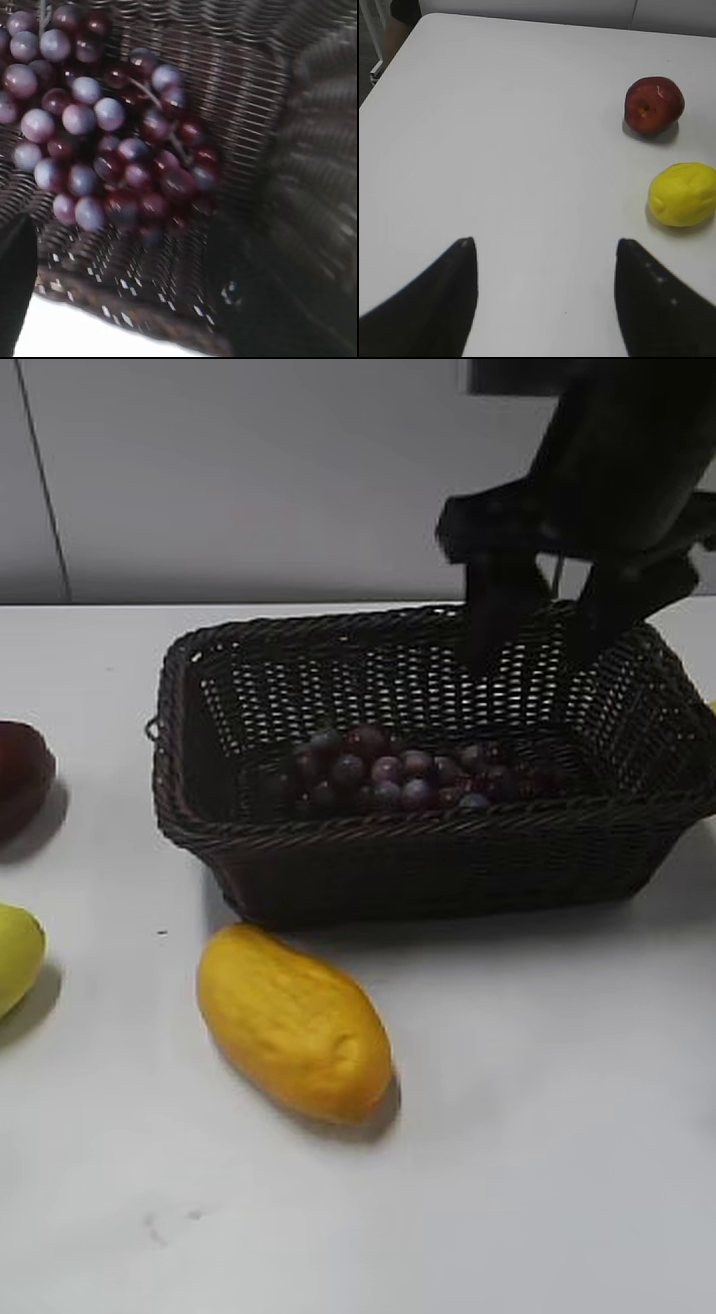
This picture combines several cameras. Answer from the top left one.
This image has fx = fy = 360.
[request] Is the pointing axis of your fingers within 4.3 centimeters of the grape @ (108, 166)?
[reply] Yes
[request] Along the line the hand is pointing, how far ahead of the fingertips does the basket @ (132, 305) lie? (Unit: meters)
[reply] 0.030 meters
